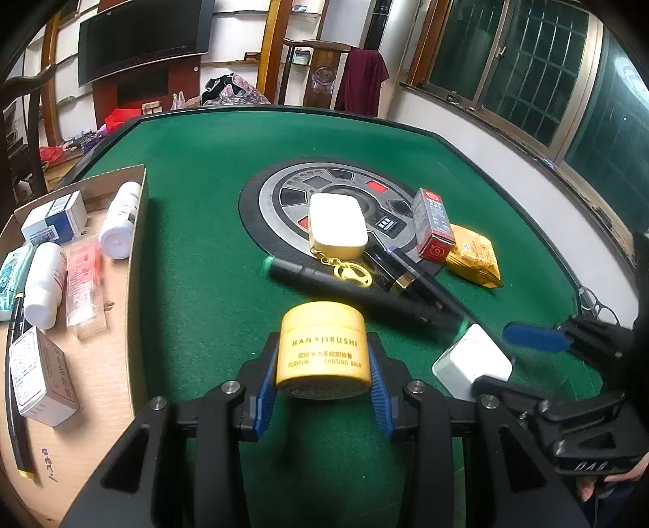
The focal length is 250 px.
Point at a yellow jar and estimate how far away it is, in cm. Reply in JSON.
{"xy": [323, 358], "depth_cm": 8.4}
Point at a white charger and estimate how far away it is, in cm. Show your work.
Location: (336, 220)
Edges: (309, 226), (365, 226)
Size in the image = 365 - 309 = 56 px
True size ≈ 4.6 cm
Distance from the camera = focal length * true size / size in the image = 250 * 4.6 / 56 = 20.5 cm
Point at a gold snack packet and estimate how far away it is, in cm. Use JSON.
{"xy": [471, 259], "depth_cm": 19.9}
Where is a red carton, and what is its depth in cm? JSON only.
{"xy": [433, 232], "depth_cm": 20.6}
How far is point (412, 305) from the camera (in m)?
0.159
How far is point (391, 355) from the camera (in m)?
0.153
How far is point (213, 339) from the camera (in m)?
0.137
